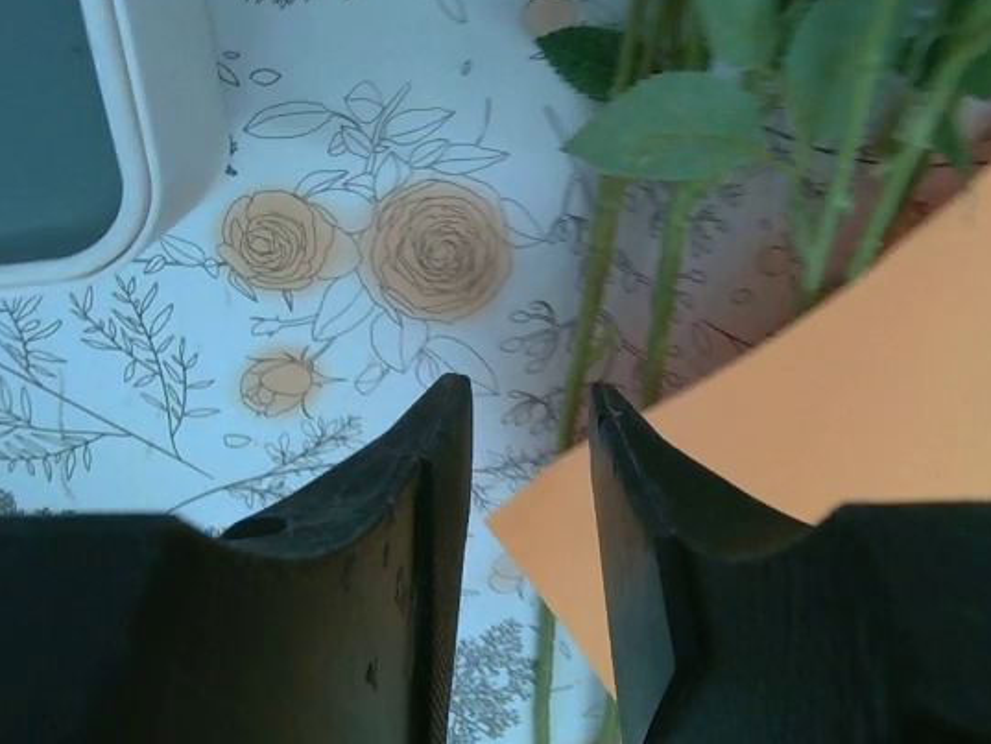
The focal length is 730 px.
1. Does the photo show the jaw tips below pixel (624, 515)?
No
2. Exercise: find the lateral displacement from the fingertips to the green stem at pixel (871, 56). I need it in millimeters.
68 millimeters right
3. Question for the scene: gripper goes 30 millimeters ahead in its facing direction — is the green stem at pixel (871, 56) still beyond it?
Yes
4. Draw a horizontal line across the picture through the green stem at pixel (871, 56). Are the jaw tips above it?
No
